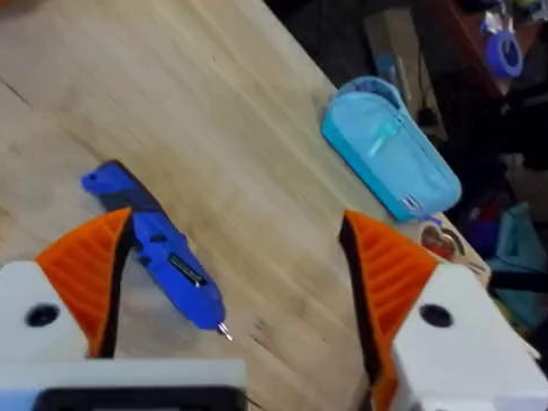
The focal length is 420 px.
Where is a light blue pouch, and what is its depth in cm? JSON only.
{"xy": [391, 150], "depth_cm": 57.6}
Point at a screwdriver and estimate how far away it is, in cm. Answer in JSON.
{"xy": [159, 257], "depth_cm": 41.8}
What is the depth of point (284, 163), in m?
0.565
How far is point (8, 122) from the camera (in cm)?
40.0
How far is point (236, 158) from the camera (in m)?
0.527
